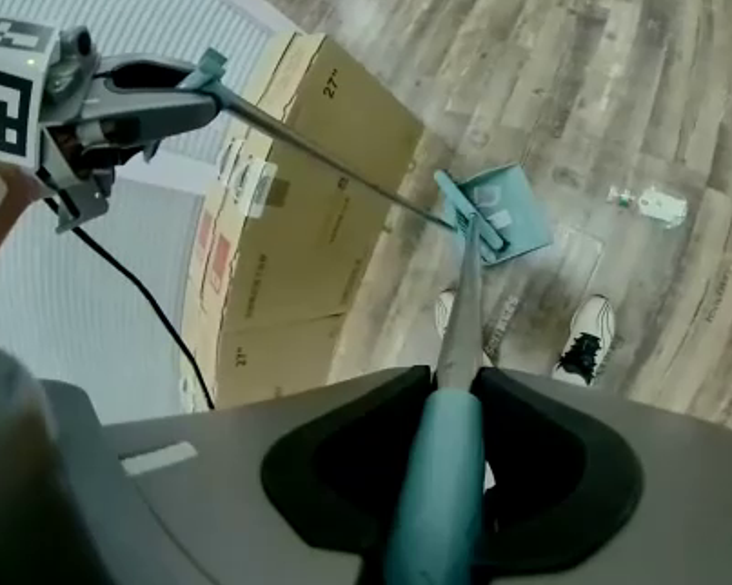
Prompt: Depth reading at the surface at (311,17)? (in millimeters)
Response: about 1178 mm

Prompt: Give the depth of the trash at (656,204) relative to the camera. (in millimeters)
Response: about 362 mm

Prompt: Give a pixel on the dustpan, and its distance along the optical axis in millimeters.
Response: (500,208), 633 mm

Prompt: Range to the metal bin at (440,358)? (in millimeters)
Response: not found

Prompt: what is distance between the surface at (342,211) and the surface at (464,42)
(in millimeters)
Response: about 717 mm

